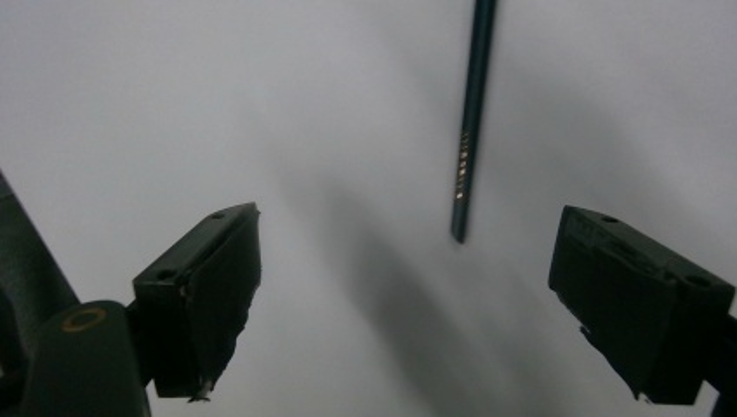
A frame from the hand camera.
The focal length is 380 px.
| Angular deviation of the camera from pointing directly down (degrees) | 9° |
